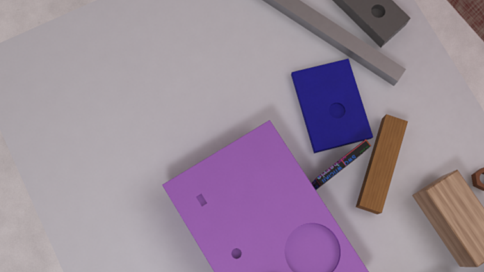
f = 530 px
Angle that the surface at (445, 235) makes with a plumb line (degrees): 0
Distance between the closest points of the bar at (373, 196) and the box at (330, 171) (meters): 0.010
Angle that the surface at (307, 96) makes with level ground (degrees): 0
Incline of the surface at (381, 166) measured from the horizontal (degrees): 0
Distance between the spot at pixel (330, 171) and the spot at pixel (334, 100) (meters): 0.087
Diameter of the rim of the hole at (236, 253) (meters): 0.009
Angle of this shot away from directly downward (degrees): 13
